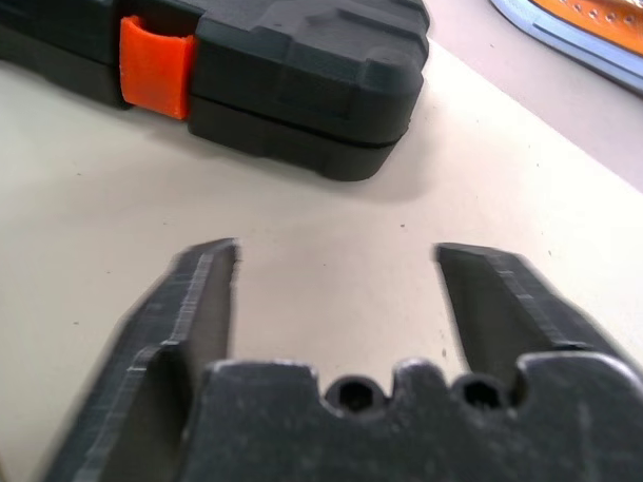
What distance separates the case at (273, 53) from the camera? From the look of it, the case at (273, 53) is 17.3 cm from the camera.
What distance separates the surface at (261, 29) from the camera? From the look of it, the surface at (261, 29) is 17.4 cm from the camera.
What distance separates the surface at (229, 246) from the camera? From the look of it, the surface at (229, 246) is 10.2 cm from the camera.
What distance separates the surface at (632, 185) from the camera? From the look of it, the surface at (632, 185) is 31.3 cm from the camera.
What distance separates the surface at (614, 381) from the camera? From the look of it, the surface at (614, 381) is 5.9 cm from the camera.
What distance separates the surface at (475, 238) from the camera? From the look of it, the surface at (475, 238) is 22.0 cm from the camera.
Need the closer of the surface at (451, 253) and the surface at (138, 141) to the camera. Between the surface at (451, 253) and the surface at (138, 141), the one more in the foreground is the surface at (451, 253).
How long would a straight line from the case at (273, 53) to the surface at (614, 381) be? The vector from the case at (273, 53) to the surface at (614, 381) has a length of 16.2 cm.
